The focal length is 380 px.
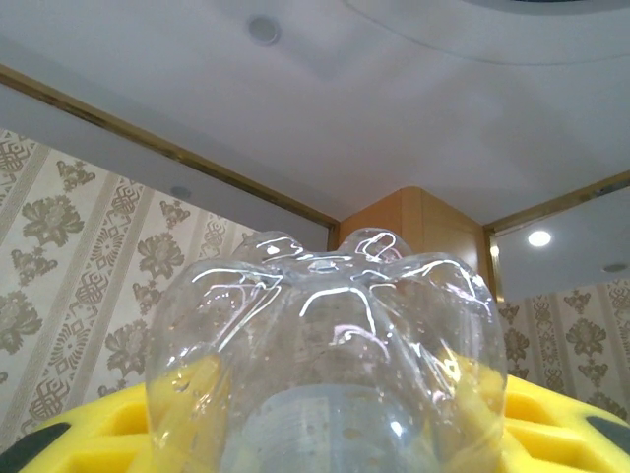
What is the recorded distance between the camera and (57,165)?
51.9 cm

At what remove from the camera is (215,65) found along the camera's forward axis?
165.0 cm

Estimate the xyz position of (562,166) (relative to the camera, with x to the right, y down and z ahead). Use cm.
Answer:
(130.7, -38.0, 203.4)

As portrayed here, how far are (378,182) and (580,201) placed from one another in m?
1.164

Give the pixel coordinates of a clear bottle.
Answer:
(325, 345)

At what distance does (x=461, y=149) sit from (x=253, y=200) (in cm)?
127.4

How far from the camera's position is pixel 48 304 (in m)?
0.464

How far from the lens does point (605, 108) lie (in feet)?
5.525

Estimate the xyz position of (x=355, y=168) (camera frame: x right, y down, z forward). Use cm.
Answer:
(21.5, -39.6, 220.1)

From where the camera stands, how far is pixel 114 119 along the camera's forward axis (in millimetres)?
2000

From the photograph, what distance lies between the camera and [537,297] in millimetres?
823

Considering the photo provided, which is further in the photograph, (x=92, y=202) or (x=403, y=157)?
(x=403, y=157)

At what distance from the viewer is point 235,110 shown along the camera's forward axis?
1880 mm

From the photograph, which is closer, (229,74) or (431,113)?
(229,74)

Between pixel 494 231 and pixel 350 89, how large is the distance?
152.6 cm

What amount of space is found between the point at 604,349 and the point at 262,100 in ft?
5.275

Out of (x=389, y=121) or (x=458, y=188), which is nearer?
(x=389, y=121)

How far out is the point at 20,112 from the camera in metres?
1.830
